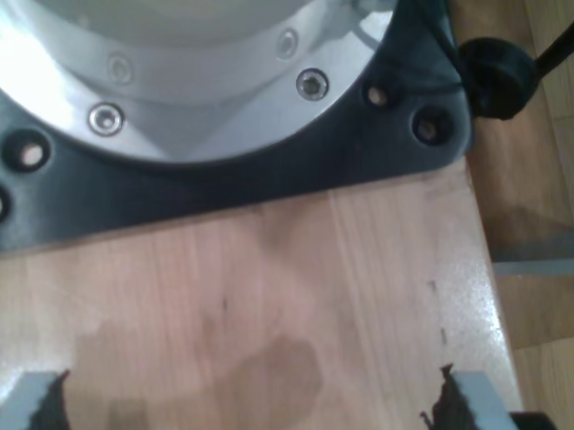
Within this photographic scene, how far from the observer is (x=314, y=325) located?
18.3 centimetres

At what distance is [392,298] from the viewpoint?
186 mm

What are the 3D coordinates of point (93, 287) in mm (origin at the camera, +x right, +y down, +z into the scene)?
(-53, 20, 174)

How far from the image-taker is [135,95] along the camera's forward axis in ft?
0.41

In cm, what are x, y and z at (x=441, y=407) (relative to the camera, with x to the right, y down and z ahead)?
(3.0, 3.7, 12.7)

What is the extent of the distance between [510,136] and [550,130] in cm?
6.7

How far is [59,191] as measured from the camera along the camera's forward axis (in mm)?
169

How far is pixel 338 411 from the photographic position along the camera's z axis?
0.18m

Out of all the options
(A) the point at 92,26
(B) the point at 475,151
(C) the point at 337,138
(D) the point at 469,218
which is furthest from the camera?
(B) the point at 475,151

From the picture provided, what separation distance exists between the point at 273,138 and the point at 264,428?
0.08 metres

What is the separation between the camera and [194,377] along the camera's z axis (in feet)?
0.58

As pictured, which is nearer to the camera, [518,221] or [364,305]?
[364,305]

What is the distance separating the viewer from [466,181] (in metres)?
0.19

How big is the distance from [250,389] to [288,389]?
0.01m

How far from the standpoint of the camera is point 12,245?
0.547 feet

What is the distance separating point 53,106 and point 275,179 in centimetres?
5.8

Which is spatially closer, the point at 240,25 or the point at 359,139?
the point at 240,25
